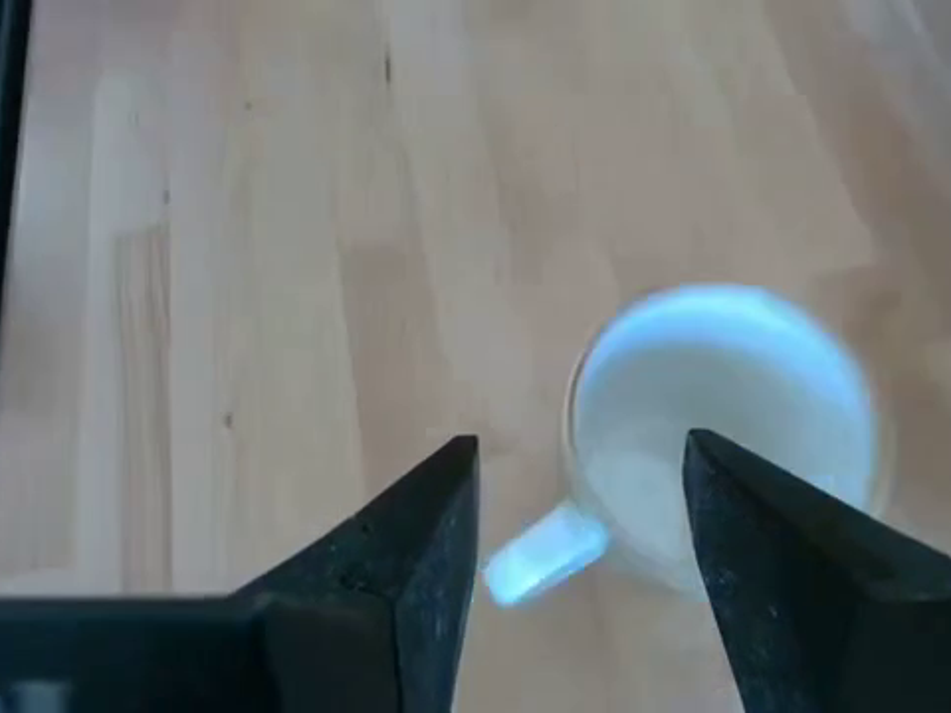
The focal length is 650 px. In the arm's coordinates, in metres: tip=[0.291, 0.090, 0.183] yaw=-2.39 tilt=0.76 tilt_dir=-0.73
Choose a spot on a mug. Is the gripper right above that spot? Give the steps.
Mug: pixel (716, 359)
Where the gripper would land: (584, 569)
Offset right in the image ≈ 0.043 m
Offset up in the image ≈ 0.052 m
Image right, in the arm's axes = (cos(yaw), sin(yaw)) = (cos(-2.39), sin(-2.39)) = (-0.731, -0.683)
Image up, in the arm's axes = (-sin(yaw), cos(yaw)) = (0.683, -0.731)
Move = offset right × image right + offset up × image up = 0.043 × (-0.731, -0.683) + 0.052 × (0.683, -0.731) = (0.004, -0.067) m
Goal = tip + move = (0.291, 0.090) + (0.004, -0.067) = (0.295, 0.023) m
Length of the move = √(0.004² + (-0.067)²) = 0.067 m
Lined up (within 0.02 m)? 0.067 ≥ 0.02, so no
